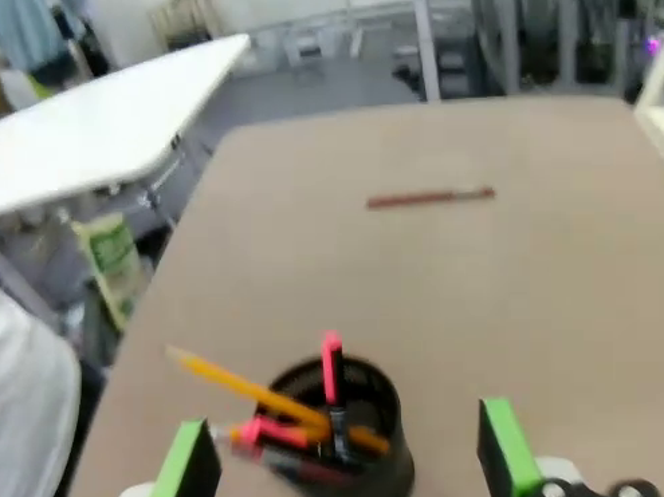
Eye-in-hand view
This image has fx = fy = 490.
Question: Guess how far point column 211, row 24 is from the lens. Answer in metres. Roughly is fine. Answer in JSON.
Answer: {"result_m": 3.6}

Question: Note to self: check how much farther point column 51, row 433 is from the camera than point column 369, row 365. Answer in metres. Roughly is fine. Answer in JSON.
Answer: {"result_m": 0.2}

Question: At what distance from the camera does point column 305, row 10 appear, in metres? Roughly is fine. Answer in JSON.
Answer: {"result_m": 3.8}

